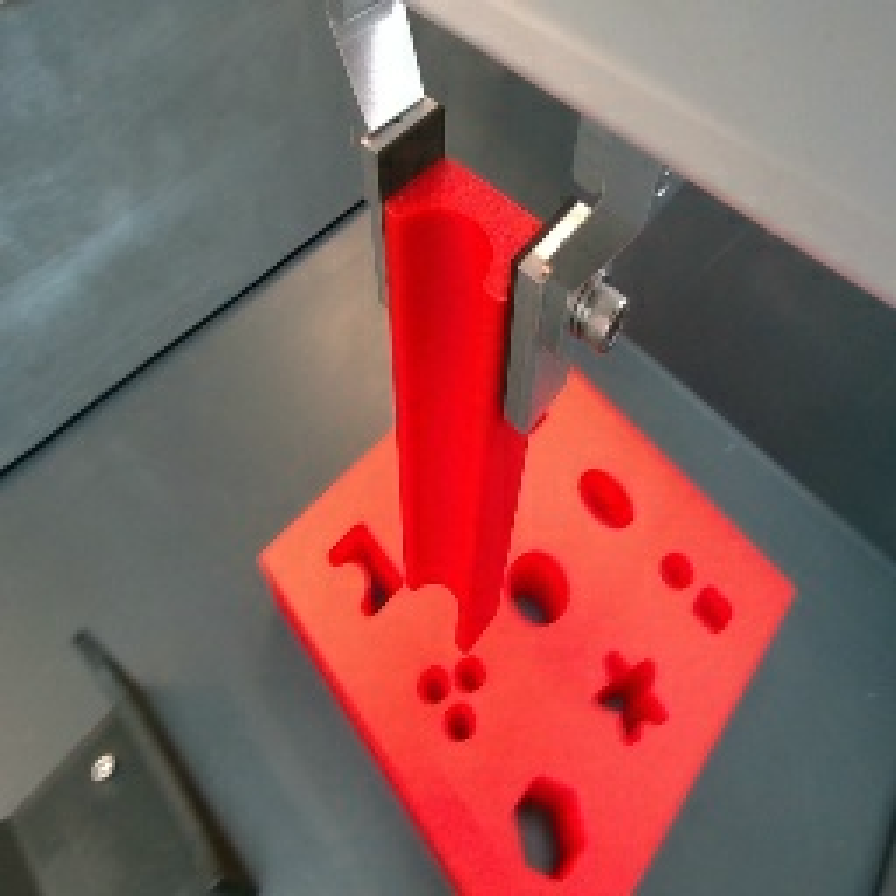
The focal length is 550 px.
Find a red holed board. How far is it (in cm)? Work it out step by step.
Pixel: (631, 621)
Endpoints: (392, 778), (689, 481)
Apparent size = sqrt((689 - 392)**2 + (778 - 481)**2) = 420 px
Actual size ~ 23.0 cm
Distance = focal length * actual size / apparent size = 550 * 23.0 / 420 = 30.1 cm
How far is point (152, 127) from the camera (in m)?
0.43
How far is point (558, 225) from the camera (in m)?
0.11
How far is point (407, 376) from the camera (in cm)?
15.3
